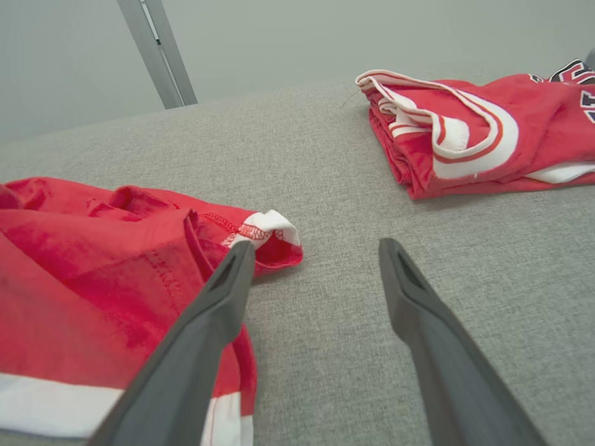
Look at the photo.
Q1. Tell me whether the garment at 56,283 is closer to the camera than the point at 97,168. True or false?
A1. true

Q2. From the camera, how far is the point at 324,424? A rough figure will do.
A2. 12 centimeters

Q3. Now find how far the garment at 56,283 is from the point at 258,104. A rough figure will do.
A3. 28 centimeters

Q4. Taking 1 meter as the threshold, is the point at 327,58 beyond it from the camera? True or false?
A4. false

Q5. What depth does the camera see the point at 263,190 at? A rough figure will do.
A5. 22 centimeters

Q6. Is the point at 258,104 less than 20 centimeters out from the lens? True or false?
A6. false

